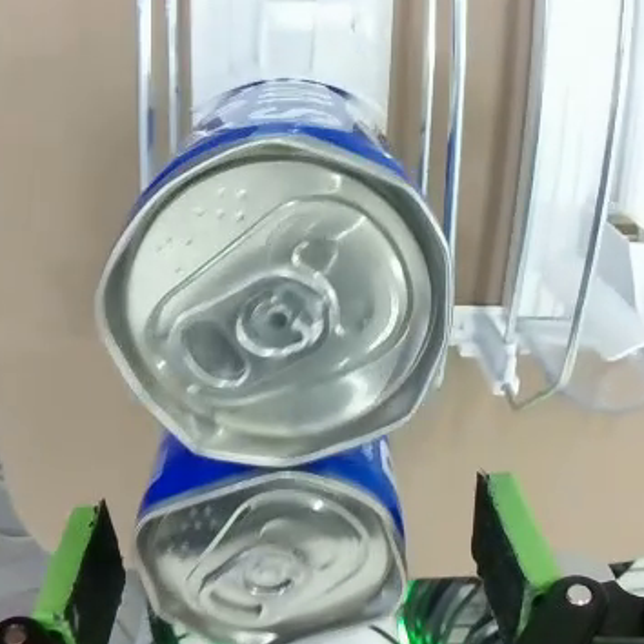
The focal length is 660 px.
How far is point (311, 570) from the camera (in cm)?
11.9
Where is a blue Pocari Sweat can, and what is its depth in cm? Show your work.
Pixel: (255, 557)
Edges: (137, 541), (402, 546)
Apparent size = √((402 − 137)² + (546 − 541)²) = 265 px
Physical size ≈ 5.0 cm
Distance = focal length × physical size / apparent size = 660 × 5.0 / 265 = 12.5 cm
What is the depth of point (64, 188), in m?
0.231
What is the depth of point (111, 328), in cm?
9.5
